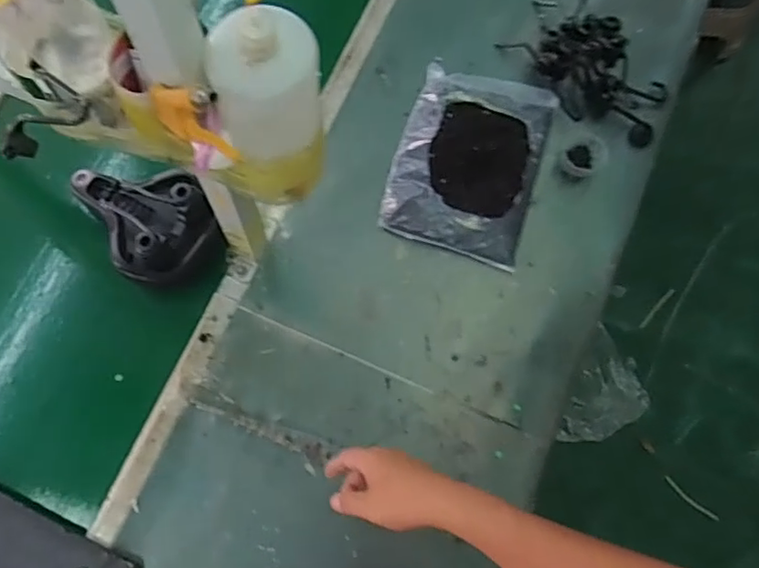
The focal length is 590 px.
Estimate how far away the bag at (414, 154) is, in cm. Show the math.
Edge pixels: (492, 77), (445, 250)
Actual size: about 28.3 cm
Size in the image = sqrt((492 - 445)^2 + (250 - 77)^2) = 179 px
Distance from the camera = focal length * actual size / size in the image = 590 * 28.3 / 179 = 93.3 cm
